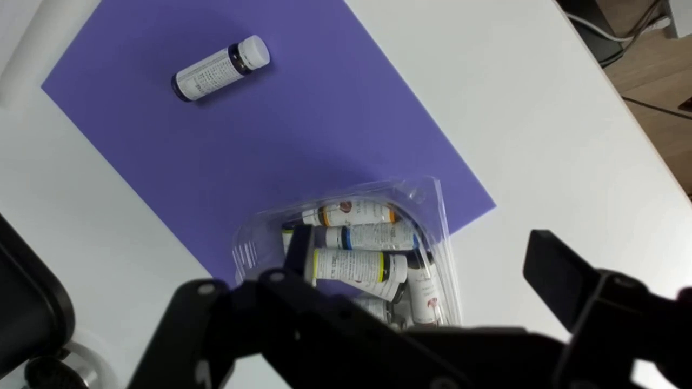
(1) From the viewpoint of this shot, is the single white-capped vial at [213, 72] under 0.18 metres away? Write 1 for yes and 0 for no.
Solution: 0
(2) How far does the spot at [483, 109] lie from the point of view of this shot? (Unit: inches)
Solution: Depth: 11.5 inches.
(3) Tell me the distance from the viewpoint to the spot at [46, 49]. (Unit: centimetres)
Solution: Roughly 35.2 centimetres.
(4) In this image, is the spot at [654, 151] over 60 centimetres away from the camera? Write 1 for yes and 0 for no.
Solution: 0
